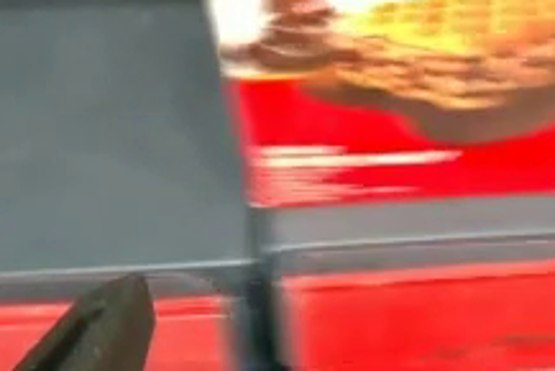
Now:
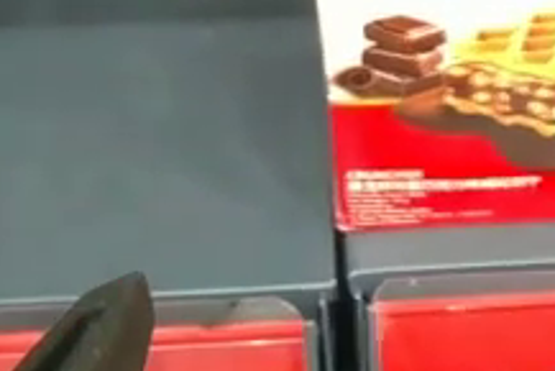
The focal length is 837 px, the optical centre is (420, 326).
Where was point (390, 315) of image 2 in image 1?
[305, 290]
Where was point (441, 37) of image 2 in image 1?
[330, 11]
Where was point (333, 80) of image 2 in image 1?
[229, 56]
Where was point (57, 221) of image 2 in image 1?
out of view
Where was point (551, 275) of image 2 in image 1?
[465, 250]
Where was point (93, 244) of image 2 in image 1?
[14, 224]
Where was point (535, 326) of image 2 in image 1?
[450, 301]
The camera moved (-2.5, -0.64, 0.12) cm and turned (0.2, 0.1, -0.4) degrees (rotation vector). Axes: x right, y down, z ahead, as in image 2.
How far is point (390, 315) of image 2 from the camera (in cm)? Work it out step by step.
Match in image 1: (305, 290)
Lens distortion: small
Corrected for the turn = (305, 290) rotated by (-0.2, -0.1, 0.4) degrees = (304, 292)
Disparity in x = 304 − 390 = -86 px
Pixels from centre = 304 − 420 = -116 px
Depth = (focal length × move right − pixels from centre × move ahead) / disparity = (837 × (-2.5) − (-116) × 0.12) / (-86) = (-2092.5 − (-13.92)) / (-86) = -2078.58 / (-86) = 24.2 cm
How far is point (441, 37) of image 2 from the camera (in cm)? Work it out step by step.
Match in image 1: (330, 11)
Lens distortion: small
Corrected for the turn = (330, 11) rotated by (-0.2, -0.1, 0.4) degrees = (331, 14)
Disparity in x = 331 − 441 = -110 px
Pixels from centre = 331 − 420 = -89 px
Depth = (focal length × move right − pixels from centre × move ahead) / disparity = (837 × (-2.5) − (-89) × 0.12) / (-110) = (-2092.5 − (-10.68)) / (-110) = -2081.82 / (-110) = 18.9 cm
